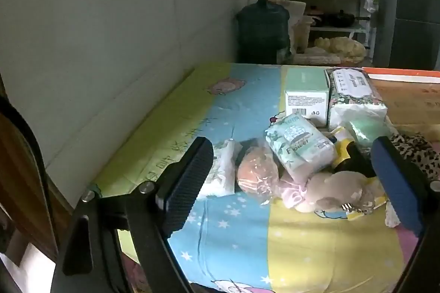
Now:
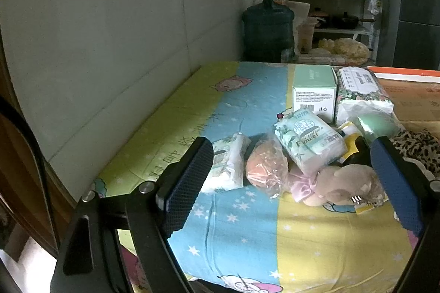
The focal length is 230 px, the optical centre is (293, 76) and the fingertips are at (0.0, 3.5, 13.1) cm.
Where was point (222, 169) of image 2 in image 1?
[213, 176]
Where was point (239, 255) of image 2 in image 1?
[230, 260]
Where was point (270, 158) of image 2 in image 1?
[260, 165]
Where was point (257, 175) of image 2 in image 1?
[248, 182]
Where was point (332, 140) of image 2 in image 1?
[322, 147]
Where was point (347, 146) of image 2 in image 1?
[338, 152]
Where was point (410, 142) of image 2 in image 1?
[403, 148]
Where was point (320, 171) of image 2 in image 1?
[310, 178]
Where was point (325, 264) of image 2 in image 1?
[315, 269]
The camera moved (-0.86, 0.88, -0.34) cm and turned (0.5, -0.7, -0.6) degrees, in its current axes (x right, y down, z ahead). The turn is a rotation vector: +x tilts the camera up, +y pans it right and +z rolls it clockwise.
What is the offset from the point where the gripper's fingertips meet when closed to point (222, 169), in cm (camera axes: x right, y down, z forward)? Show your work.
Same point in image 1: (213, 176)
Lens distortion: too large to triangulate
Estimated depth ≈ 22.1 cm
Right of the camera ≈ -7.5 cm
Down from the camera ≈ 9.8 cm
From the fingertips = (right, down, depth) - fingertips = (-7.5, 9.8, 22.1) - (0.0, 3.5, 13.1) = (-7.5, 6.3, 9.0) cm
Between the fingers? no
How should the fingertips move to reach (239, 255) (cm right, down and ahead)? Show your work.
Same point in image 1: (230, 260)
Lens distortion: too large to triangulate
Estimated depth ≈ 16.0 cm
Right of the camera ≈ -5.0 cm
Down from the camera ≈ 16.5 cm
From the fingertips = (right, down, depth) - fingertips = (-5.0, 16.5, 16.0) - (0.0, 3.5, 13.1) = (-5.0, 13.0, 2.9) cm
Between the fingers? no
